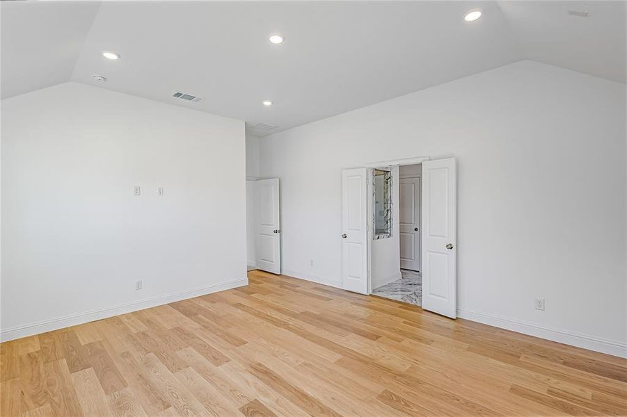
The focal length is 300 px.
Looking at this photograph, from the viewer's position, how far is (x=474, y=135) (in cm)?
367

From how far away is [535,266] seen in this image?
3.25 meters

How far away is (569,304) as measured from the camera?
10.0 ft

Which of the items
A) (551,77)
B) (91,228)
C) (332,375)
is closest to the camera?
(332,375)

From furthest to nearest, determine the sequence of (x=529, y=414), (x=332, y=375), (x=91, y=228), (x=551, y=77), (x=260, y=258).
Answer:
(x=260, y=258) → (x=91, y=228) → (x=551, y=77) → (x=332, y=375) → (x=529, y=414)

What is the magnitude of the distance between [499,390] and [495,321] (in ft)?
4.53

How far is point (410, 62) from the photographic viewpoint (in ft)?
10.7

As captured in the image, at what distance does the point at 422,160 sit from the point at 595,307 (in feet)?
7.93

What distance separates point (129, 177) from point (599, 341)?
18.9 ft

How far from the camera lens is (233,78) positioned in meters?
3.62

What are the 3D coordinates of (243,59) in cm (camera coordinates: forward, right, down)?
(313, -73, -158)

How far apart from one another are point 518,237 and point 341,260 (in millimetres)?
2706

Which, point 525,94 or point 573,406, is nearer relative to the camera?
point 573,406

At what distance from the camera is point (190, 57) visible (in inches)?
121

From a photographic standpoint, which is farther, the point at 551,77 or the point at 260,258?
the point at 260,258

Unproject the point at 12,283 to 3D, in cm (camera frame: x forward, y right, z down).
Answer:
(329, -334, 83)

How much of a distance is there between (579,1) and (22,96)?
5.23m

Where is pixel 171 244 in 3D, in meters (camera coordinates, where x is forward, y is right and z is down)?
(4.59, -2.20, 0.55)

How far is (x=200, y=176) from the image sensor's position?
493cm

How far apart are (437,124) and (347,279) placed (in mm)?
2830

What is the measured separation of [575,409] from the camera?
2.10 m

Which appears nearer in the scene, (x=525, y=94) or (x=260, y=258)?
(x=525, y=94)

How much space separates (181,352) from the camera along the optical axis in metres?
2.99
